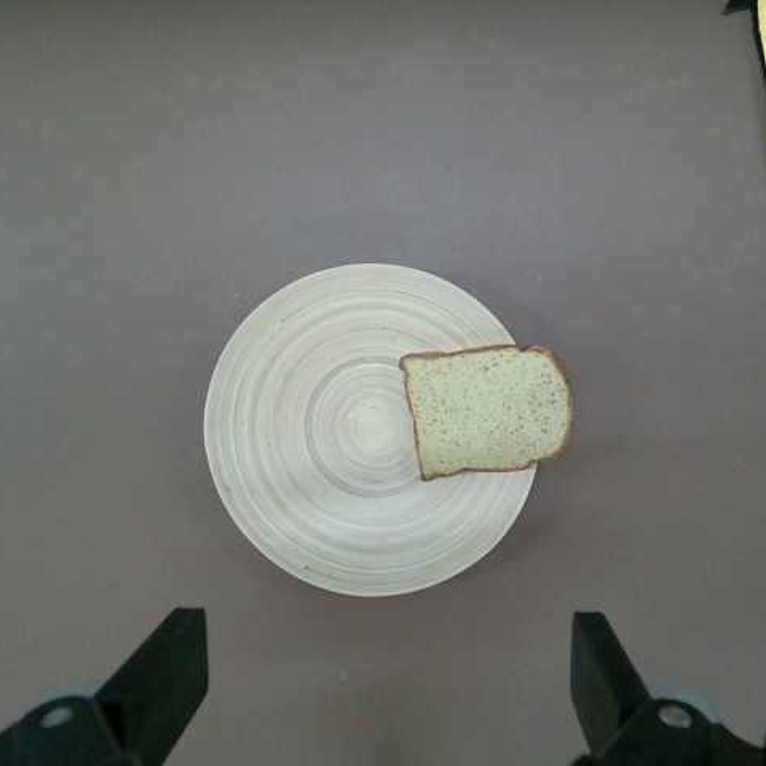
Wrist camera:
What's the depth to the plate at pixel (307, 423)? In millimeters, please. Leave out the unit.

574

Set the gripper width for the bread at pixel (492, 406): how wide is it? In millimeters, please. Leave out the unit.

137

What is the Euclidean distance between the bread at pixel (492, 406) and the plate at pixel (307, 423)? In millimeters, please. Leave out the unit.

173

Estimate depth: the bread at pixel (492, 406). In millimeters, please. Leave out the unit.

532

